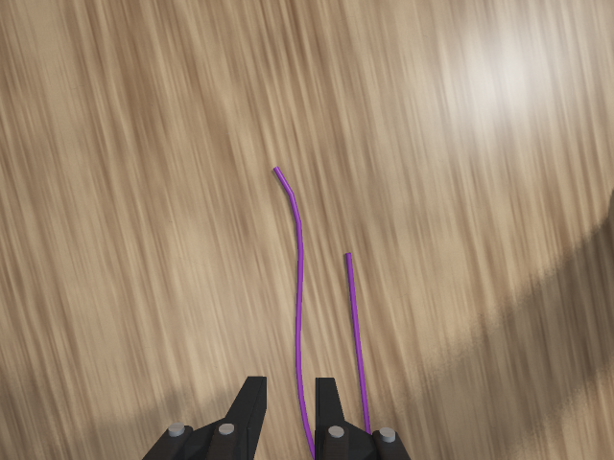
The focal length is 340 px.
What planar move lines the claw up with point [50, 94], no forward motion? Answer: 16.5 cm to the left, 15.2 cm up
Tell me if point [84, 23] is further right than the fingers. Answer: Nope
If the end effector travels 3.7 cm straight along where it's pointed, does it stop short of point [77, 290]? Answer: Yep
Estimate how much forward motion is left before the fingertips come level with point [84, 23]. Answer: Roughly 8.8 cm
